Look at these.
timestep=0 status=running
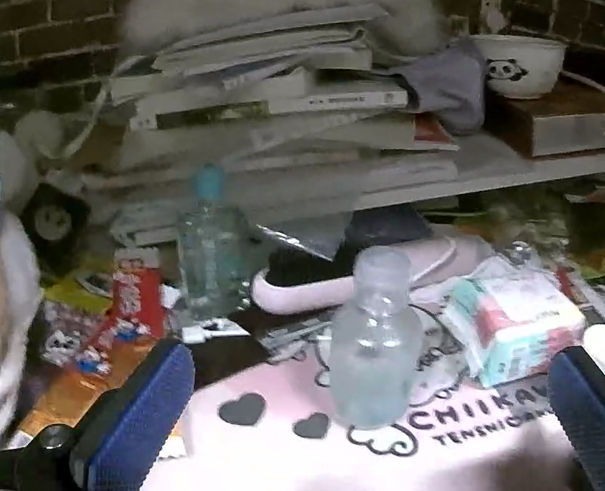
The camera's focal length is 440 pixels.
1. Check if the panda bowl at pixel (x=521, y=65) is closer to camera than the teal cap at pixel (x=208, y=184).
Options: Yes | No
No
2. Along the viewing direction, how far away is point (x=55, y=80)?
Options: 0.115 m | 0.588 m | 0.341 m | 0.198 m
0.588 m
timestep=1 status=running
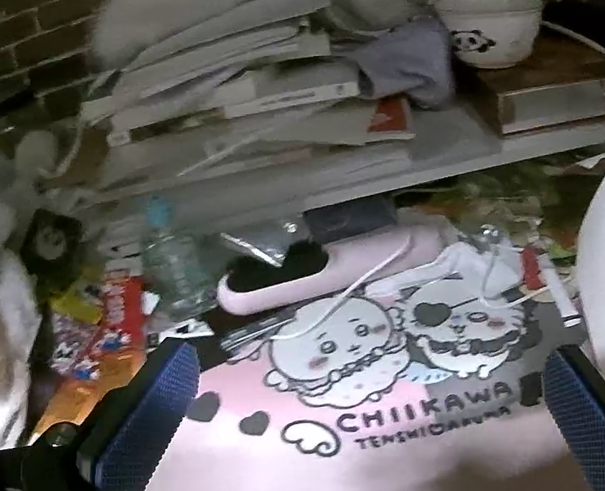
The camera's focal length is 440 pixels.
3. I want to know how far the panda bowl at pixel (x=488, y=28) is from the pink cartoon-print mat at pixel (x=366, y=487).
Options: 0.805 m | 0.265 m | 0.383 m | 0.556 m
0.383 m
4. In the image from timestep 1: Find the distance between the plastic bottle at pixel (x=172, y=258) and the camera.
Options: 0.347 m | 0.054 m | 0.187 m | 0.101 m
0.347 m
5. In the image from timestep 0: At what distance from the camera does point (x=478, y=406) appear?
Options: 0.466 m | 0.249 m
0.249 m
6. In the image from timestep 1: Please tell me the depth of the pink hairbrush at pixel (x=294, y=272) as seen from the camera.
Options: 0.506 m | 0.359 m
0.359 m
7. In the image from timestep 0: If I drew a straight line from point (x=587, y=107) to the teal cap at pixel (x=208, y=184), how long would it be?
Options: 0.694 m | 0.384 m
0.384 m
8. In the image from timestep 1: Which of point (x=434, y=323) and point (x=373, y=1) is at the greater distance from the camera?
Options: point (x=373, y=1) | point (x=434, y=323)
point (x=373, y=1)
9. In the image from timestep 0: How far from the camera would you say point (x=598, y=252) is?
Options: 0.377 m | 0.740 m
0.377 m
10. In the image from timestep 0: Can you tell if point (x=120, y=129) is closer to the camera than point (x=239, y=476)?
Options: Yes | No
No
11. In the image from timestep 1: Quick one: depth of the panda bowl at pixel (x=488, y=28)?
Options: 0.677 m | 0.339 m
0.339 m
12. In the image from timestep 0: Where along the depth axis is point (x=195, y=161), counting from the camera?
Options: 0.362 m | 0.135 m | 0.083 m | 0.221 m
0.362 m
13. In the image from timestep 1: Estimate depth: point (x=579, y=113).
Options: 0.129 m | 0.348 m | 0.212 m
0.348 m
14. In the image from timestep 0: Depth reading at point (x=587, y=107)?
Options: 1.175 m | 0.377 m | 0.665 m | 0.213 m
0.377 m
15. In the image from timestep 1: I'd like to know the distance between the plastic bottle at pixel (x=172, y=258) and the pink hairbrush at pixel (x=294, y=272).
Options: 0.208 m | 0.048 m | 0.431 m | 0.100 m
0.100 m
